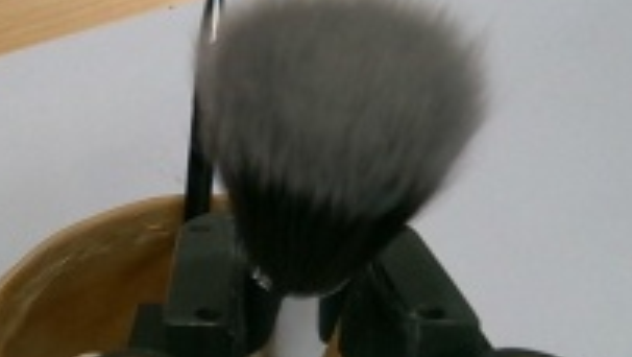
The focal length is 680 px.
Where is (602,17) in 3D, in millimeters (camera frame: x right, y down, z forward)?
(145, -82, 379)

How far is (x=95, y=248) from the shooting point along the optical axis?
0.141 m

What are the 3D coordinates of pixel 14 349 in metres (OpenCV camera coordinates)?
(-0.062, 0.035, 0.130)

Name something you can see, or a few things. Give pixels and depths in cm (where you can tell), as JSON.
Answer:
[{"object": "thin black brush", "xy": [198, 164]}, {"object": "wooden cup", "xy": [61, 320], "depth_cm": 14.0}, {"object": "fluffy makeup brush", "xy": [333, 129]}]

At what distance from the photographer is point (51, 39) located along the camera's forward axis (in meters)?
0.323

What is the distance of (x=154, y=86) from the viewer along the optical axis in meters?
0.283

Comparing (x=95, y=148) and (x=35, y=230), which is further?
(x=95, y=148)

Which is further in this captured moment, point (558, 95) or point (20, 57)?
point (558, 95)

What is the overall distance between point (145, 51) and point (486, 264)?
0.550 feet

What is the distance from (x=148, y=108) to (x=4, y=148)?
59 mm

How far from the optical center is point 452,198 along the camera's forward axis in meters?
0.273

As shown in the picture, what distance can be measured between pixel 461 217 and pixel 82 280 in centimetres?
16.4

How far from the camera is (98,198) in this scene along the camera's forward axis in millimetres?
240

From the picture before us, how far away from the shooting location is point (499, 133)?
30.4cm

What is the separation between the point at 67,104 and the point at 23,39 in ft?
0.251

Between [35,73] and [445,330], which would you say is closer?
[445,330]

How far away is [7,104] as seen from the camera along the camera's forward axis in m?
0.261

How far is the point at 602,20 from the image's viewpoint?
37.6 cm
